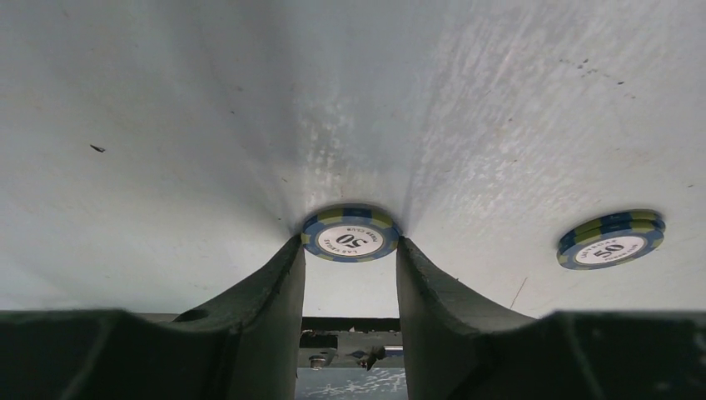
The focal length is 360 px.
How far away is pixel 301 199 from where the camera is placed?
12.6 centimetres

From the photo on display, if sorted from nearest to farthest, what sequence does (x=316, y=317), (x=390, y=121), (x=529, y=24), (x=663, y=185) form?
1. (x=529, y=24)
2. (x=390, y=121)
3. (x=663, y=185)
4. (x=316, y=317)

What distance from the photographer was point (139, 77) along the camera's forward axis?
8.4 cm

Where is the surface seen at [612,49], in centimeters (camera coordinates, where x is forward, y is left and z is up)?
(8.1, -5.9, 3.5)

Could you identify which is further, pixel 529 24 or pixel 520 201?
pixel 520 201

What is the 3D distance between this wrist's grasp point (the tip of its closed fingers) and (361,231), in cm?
1.4

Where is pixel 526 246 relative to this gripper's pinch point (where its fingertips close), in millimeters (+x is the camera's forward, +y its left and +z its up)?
(12, -79, -3)

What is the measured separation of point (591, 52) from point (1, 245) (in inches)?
8.49

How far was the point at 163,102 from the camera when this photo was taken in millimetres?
90

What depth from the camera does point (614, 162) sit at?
4.50 inches

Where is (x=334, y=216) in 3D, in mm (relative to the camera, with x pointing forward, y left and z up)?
(130, 7, -5)

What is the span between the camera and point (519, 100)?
93 mm

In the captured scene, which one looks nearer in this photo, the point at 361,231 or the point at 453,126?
the point at 453,126

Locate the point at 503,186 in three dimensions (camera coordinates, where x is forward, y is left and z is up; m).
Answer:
(0.124, -0.051, 0.005)

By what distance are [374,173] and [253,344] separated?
6.7 cm

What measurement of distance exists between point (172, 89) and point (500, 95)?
82mm

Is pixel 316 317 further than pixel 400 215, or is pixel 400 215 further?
pixel 316 317

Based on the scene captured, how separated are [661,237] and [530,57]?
0.378ft

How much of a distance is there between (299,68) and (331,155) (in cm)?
3.1

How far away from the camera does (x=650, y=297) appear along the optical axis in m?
0.225

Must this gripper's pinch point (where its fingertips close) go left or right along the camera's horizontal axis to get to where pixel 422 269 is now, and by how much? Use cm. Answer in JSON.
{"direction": "right", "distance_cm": 2.1}

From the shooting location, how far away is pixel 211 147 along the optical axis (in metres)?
0.103

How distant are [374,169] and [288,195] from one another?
0.032m

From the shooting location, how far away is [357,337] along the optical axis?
0.277 metres

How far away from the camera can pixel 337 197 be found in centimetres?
12.6

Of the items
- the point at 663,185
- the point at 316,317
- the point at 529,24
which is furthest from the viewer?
the point at 316,317

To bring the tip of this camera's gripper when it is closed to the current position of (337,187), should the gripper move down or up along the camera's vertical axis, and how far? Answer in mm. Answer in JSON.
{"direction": "up", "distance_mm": 22}
